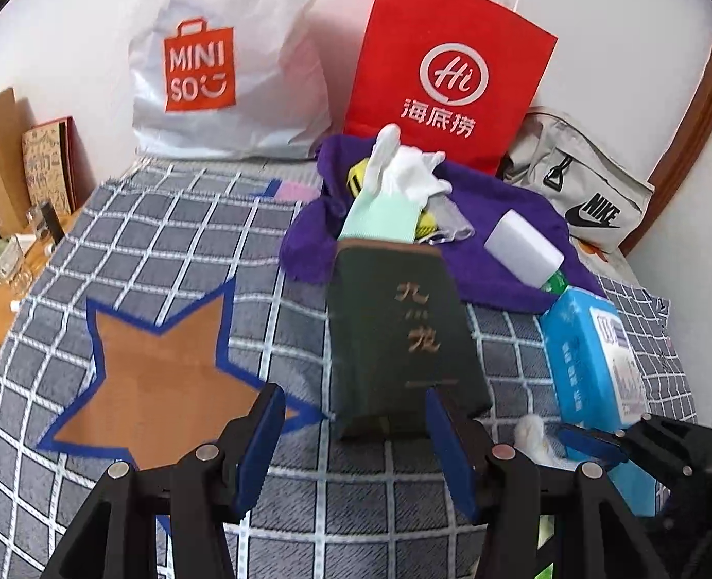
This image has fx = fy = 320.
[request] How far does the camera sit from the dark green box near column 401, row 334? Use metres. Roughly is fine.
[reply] approximately 0.16 metres
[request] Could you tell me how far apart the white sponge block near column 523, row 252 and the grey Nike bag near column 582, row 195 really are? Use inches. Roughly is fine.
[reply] approximately 9 inches
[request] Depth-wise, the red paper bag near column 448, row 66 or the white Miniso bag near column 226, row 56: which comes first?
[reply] the white Miniso bag
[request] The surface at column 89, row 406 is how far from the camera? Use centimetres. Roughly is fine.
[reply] approximately 14 centimetres
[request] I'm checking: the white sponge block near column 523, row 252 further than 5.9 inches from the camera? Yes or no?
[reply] yes
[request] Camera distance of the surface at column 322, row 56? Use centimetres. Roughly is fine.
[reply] approximately 37 centimetres
